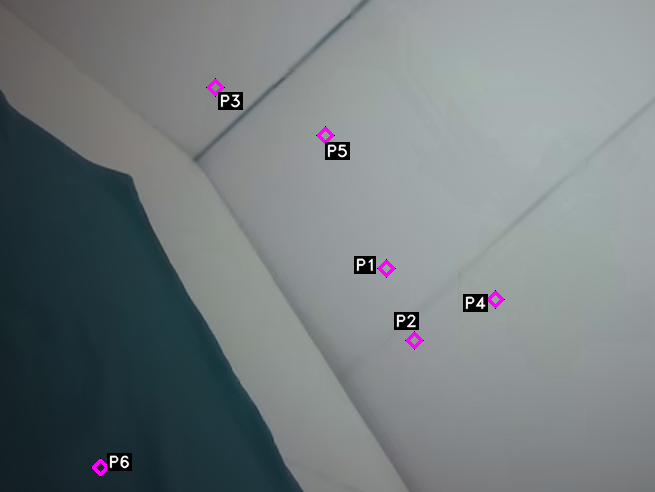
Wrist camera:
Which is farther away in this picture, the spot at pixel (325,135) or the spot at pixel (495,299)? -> I'd go with the spot at pixel (325,135).
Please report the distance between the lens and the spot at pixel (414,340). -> About 1.025 m from the camera.
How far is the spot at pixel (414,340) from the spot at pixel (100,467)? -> About 0.588 m.
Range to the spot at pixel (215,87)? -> Depth: 1.206 m.
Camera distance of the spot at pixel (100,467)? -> It's 0.472 m away.
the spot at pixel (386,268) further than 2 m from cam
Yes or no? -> no
